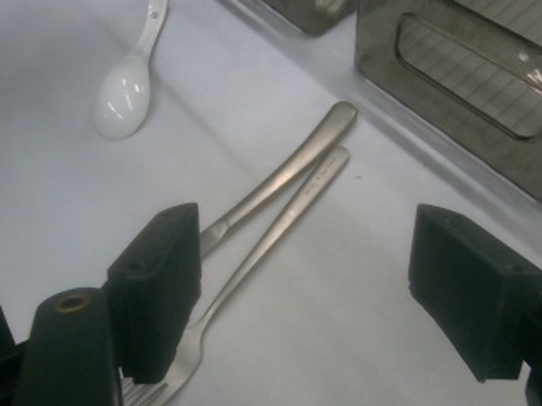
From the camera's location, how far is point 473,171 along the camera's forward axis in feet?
0.662

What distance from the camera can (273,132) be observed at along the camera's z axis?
0.764 feet

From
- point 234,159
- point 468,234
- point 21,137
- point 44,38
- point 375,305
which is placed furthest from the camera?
point 44,38

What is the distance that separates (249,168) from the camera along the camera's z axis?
225mm

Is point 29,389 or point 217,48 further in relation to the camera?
point 217,48

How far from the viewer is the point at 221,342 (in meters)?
0.184

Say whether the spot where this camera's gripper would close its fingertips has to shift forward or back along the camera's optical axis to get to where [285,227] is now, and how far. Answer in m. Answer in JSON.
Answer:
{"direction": "forward", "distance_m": 0.089}

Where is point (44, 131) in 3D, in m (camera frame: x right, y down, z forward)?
(-0.162, -0.052, 0.263)

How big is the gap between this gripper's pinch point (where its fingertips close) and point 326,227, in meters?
0.092

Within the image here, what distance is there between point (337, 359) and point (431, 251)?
104 mm

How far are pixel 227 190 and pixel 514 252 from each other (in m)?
0.166

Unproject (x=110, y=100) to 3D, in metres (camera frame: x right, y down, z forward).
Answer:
(-0.110, -0.070, 0.253)

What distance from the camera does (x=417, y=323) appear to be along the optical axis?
17.4 cm

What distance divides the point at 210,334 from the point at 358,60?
0.185 metres

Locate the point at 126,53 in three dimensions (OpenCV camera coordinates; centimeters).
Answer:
(-11.2, -11.6, 28.4)

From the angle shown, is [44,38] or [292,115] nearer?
[292,115]

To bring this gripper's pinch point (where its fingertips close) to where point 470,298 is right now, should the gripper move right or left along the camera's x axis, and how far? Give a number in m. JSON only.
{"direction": "right", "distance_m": 0.032}

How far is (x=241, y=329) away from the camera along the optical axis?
0.185 meters

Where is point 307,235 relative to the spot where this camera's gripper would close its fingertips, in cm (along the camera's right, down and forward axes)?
(1.1, 1.1, 8.8)

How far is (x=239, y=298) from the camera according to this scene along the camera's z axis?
0.192 meters

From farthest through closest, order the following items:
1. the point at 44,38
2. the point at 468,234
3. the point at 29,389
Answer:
1. the point at 44,38
2. the point at 468,234
3. the point at 29,389

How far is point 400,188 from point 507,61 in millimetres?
78

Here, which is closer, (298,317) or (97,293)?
(97,293)

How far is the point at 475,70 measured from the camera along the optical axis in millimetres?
227

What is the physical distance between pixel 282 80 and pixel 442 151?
0.113m

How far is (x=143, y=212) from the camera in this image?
0.223 meters

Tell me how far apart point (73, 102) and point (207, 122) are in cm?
10.8
